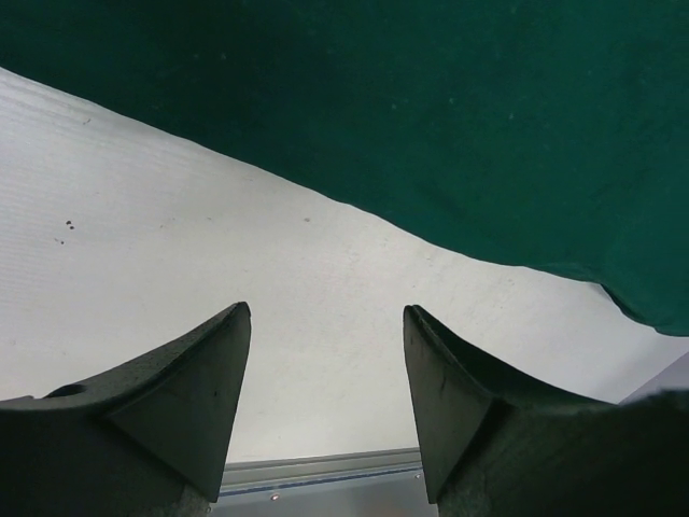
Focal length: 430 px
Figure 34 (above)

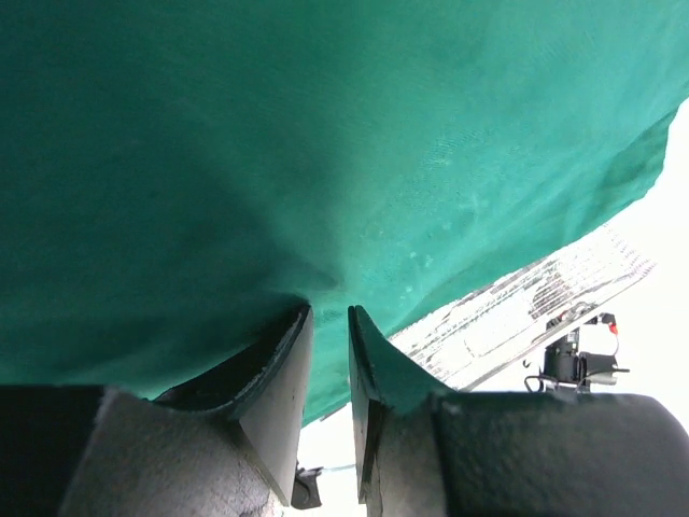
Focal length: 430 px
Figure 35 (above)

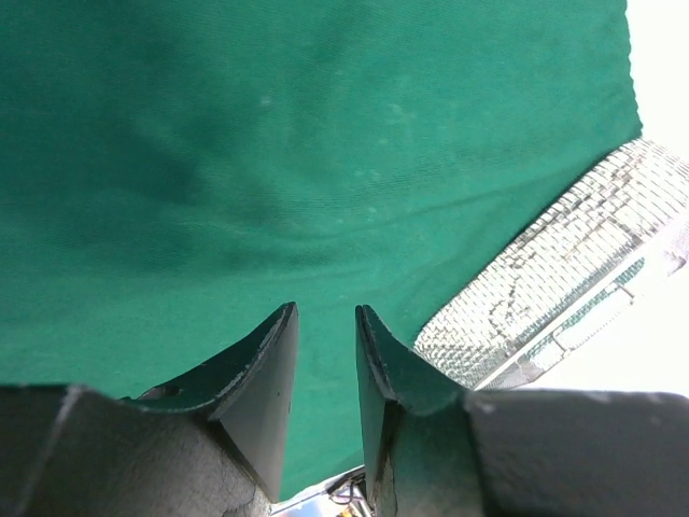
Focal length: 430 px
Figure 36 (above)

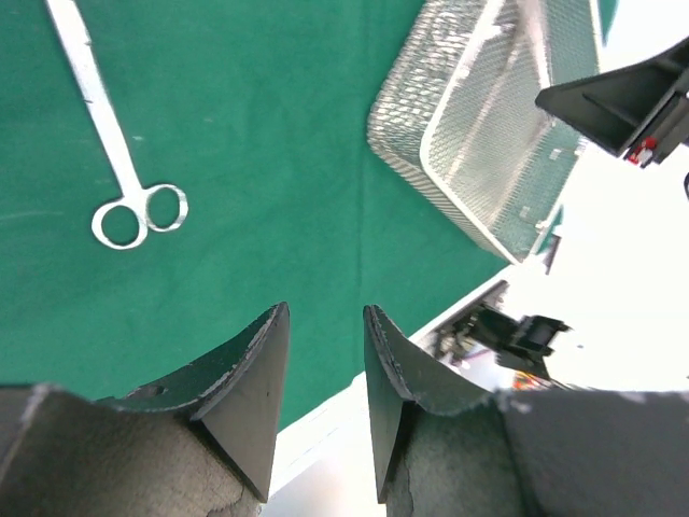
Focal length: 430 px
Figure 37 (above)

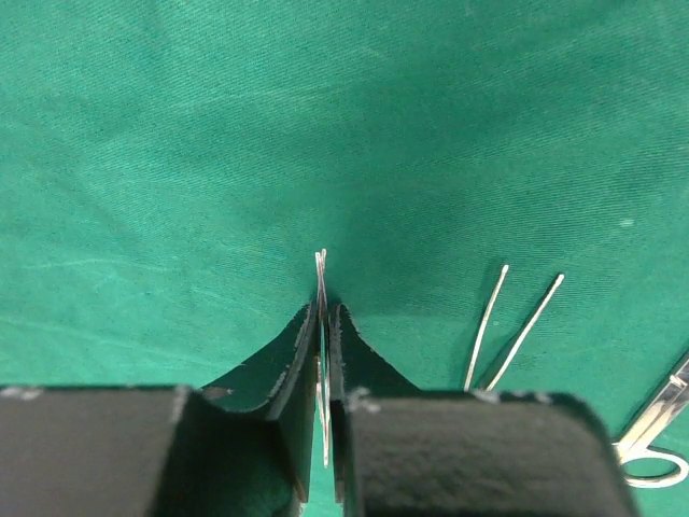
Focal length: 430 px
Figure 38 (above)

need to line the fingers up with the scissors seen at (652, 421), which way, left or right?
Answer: right
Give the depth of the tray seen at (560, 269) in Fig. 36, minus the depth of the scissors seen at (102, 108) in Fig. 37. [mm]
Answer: 87
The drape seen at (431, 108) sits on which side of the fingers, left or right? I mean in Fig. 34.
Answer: right
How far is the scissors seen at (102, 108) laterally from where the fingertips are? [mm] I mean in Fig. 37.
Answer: 122 to the left
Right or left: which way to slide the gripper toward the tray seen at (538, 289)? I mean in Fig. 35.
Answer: right
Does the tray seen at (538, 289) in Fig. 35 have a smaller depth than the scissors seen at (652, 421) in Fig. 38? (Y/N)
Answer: N.
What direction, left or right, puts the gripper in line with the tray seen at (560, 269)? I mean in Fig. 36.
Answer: right
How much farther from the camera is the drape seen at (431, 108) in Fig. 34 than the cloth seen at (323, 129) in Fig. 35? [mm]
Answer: 106
